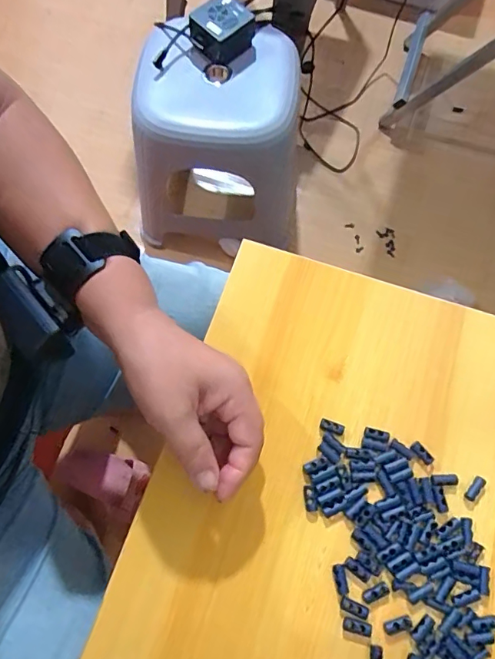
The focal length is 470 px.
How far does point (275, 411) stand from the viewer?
1.174 feet

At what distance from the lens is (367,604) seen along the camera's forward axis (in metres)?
0.310

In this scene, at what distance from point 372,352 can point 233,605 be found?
0.207 meters

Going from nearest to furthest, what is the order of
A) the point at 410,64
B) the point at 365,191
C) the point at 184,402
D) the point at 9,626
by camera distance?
the point at 184,402 < the point at 9,626 < the point at 365,191 < the point at 410,64

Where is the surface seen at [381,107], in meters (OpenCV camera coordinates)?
(0.302, -0.500, 1.059)

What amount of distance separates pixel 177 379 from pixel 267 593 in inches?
6.37

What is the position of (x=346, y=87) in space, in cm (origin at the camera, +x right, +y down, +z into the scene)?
(22.3, -54.6, 106.2)

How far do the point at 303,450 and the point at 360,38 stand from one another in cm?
114.3

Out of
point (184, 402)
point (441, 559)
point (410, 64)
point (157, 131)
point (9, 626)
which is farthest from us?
point (410, 64)

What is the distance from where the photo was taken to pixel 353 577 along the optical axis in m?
0.316

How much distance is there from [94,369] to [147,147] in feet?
1.334

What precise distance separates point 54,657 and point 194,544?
145mm

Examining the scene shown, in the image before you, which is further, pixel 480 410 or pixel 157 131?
pixel 157 131

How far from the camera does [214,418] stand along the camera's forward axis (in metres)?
0.325

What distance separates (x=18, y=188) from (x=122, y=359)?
136 millimetres

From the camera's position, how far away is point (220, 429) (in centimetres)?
32.7

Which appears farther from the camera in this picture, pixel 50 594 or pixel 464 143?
pixel 464 143

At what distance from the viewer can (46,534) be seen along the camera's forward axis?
0.419 metres

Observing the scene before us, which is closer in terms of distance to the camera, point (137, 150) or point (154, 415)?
point (154, 415)

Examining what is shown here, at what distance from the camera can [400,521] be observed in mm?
327

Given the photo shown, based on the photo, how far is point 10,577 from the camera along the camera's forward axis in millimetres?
374

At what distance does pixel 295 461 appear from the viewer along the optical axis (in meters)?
0.342

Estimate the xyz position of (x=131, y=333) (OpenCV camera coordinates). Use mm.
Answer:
(-70, 3, 284)
